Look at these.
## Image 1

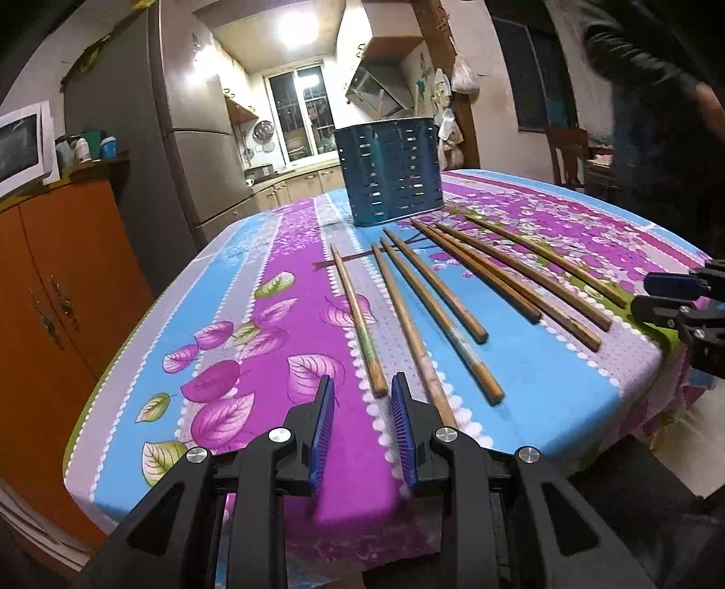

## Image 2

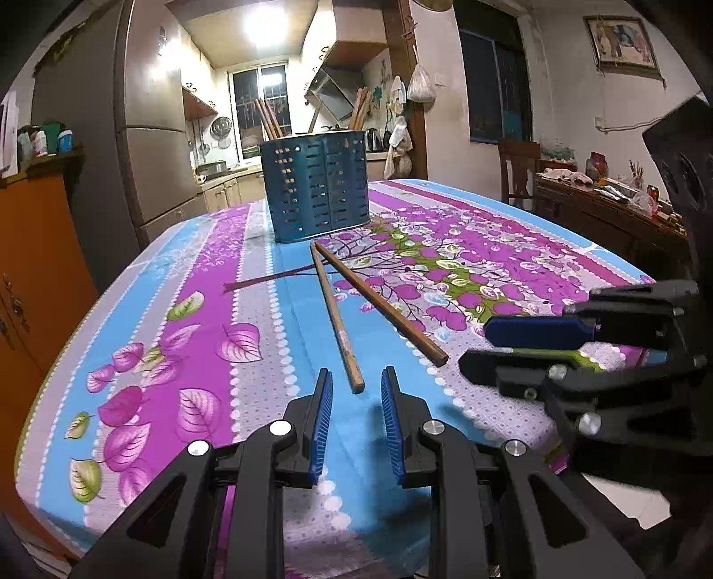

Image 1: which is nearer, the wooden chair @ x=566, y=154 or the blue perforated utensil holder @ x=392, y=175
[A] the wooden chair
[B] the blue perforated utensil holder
B

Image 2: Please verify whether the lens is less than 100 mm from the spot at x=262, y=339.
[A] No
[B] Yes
A

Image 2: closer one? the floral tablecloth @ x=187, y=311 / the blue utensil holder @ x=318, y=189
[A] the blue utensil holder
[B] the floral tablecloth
B

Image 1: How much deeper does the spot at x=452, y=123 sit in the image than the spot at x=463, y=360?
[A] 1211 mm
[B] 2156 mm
A

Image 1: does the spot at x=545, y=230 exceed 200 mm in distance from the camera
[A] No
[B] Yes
B

